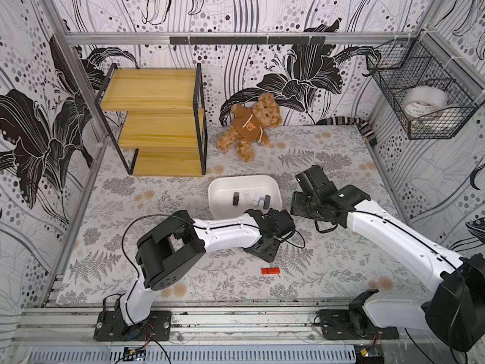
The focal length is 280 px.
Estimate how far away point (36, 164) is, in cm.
83.3
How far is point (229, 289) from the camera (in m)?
0.815
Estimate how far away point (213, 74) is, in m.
1.073
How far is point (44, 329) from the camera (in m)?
0.771
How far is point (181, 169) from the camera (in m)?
1.084
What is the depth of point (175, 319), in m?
0.769
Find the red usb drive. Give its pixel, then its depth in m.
(276, 270), 0.844 m
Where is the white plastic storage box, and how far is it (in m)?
(229, 194), 1.020 m
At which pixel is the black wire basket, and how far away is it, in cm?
(418, 76), 91.7 cm
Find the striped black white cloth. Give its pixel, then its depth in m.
(364, 126), 1.233 m
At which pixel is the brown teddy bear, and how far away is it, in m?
(250, 124), 1.120 m
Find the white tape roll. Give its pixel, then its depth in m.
(418, 100), 0.751 m
